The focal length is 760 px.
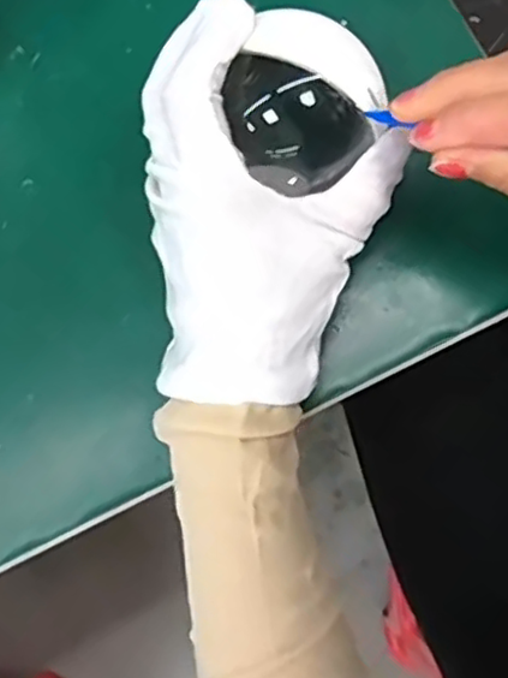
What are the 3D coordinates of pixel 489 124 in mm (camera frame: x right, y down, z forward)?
(73, -67, 227)

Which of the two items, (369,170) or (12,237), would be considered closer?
(369,170)

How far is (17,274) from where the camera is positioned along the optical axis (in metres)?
0.35

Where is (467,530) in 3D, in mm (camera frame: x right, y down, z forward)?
(143, 125, 519)

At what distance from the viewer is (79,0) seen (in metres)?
0.36

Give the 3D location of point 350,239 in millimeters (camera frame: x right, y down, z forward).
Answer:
(36, -37, 278)

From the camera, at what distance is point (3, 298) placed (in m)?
0.34

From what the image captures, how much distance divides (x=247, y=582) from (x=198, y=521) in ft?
0.09

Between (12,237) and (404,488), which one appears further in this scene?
(404,488)

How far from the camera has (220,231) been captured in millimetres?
267

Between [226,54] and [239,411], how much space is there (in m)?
0.12

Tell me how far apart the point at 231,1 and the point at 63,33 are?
0.428 ft

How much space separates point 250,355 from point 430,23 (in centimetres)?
18.8

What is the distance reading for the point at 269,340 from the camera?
0.27 metres

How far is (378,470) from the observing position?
544 mm

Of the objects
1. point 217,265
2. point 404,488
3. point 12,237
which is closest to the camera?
point 217,265

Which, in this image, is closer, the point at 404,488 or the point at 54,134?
the point at 54,134

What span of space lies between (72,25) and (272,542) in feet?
0.83

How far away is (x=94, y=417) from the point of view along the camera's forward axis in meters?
0.34

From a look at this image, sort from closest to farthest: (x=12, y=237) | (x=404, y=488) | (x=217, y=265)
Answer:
(x=217, y=265) < (x=12, y=237) < (x=404, y=488)

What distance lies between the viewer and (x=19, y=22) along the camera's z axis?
36.1 cm

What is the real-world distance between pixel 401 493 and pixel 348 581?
0.67m

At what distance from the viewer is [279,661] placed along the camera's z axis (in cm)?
28.3
